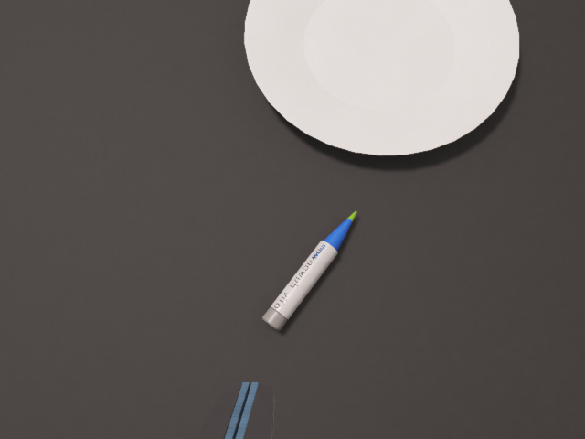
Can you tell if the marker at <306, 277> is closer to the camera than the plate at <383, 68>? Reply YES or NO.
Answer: YES
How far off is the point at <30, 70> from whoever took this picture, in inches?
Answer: Approximately 16.9 inches
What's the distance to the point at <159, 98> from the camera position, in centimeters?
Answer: Approximately 41.5 centimeters
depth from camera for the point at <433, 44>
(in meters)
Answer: Approximately 0.414 meters
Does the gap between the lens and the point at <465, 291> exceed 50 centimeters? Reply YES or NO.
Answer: NO
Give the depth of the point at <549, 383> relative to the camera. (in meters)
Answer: Approximately 0.331 meters
